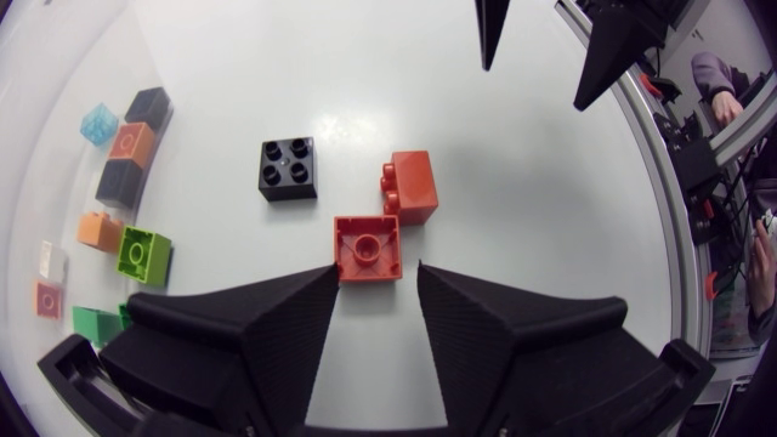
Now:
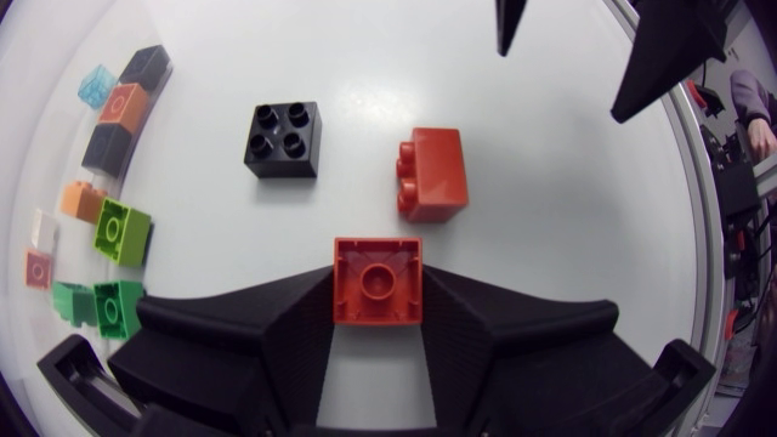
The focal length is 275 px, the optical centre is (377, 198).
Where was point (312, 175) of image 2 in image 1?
[314, 196]
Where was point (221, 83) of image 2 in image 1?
[223, 121]
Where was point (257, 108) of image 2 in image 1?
[265, 144]
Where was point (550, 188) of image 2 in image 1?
[512, 189]
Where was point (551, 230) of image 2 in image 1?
[516, 222]
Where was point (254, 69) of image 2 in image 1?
[252, 109]
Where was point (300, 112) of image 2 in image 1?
[301, 146]
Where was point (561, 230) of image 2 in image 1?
[525, 222]
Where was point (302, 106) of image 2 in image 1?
[303, 141]
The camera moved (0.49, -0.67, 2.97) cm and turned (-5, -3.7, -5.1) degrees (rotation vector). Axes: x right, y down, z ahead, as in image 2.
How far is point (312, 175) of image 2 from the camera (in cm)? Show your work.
In image 1: (314, 196)
Lens distortion: small
With the camera's turn undone = (314, 196) rotated by (5, 3.7, 5.1) degrees = (334, 167)
Disparity in x = 334 - 312 = 22 px
Pixels from centre = 334 - 377 = -43 px
Depth = (focal length × move right - pixels from centre × move ahead) / disparity = (275 × 0.49 - (-43) × 2.97) / 22 = (134.75 - (-127.71)) / 22 = 262.46 / 22 = 11.9 cm
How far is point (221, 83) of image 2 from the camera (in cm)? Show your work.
In image 1: (223, 121)
Lens distortion: too large to triangulate
Estimated depth ≈ 14.9 cm
